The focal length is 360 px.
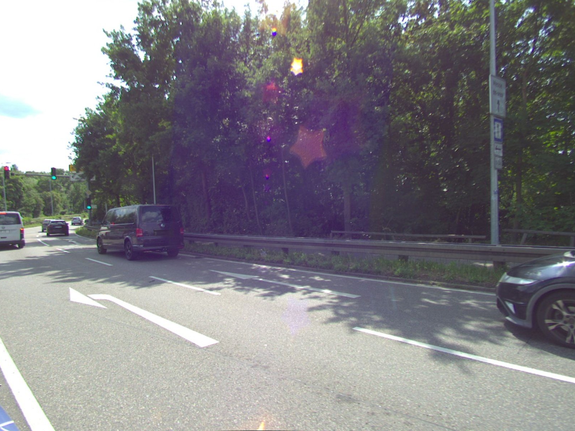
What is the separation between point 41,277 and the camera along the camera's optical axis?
29.3ft

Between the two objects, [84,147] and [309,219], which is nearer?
[309,219]

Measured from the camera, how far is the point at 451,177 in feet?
45.5

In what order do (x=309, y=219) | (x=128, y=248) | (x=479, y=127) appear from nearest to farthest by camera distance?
(x=479, y=127) → (x=128, y=248) → (x=309, y=219)

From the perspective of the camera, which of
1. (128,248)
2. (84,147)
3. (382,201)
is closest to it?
(128,248)

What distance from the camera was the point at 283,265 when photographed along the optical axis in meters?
10.7

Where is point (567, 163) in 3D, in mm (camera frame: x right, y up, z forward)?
(7503, 1368, 10252)

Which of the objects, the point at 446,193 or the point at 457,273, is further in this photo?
the point at 446,193

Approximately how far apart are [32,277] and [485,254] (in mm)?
10915

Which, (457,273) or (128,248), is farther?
(128,248)

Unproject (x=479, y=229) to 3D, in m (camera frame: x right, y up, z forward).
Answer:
(7.15, -0.51, 13.97)

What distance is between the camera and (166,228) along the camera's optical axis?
11725mm

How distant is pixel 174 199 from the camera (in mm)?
25434

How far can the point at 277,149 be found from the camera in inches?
758

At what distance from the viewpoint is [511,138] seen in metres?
10.8

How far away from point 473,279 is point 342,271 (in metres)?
2.89

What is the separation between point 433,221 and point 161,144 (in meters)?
12.3

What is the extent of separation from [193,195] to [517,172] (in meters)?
20.7

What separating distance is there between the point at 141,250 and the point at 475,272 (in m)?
9.39

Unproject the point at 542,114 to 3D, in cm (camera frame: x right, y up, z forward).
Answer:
(688, 267, 1027)

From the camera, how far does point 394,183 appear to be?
14798 mm

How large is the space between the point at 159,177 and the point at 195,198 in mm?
3135

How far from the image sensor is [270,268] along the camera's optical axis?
1050cm
